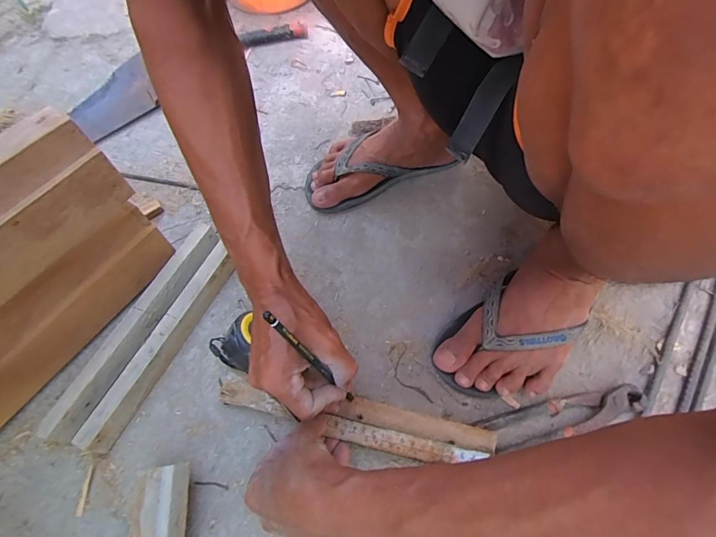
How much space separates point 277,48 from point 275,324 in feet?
2.198

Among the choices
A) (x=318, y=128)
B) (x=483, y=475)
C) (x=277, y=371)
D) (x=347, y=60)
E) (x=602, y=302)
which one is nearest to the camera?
(x=483, y=475)

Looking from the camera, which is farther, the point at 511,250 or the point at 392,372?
the point at 511,250

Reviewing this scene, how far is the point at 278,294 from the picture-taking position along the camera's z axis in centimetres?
35.2

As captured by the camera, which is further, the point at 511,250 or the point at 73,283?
the point at 511,250

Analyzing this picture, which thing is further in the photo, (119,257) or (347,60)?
(347,60)

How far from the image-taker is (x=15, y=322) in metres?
0.396

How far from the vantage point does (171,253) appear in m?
0.515

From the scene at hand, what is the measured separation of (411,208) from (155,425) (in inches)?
16.94

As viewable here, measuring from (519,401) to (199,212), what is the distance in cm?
50.8

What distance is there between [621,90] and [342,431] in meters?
0.375

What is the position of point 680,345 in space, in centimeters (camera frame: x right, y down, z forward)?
(37.9, 9.0, 44.7)

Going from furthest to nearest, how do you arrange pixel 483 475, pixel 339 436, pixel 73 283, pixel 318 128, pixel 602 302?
1. pixel 318 128
2. pixel 602 302
3. pixel 73 283
4. pixel 339 436
5. pixel 483 475

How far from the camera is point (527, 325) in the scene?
418 mm

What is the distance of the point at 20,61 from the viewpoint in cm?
77.7

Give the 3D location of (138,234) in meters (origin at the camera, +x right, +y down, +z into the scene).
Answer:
(-0.271, -0.042, 0.468)

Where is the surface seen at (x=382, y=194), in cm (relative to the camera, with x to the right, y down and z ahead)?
(3.7, -11.3, 57.8)

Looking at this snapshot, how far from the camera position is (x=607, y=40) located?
95 mm

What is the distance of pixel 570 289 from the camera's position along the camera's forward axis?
41.0 cm

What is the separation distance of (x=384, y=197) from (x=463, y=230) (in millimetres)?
128

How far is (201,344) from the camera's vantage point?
0.479 meters

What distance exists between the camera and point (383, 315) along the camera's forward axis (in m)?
0.488
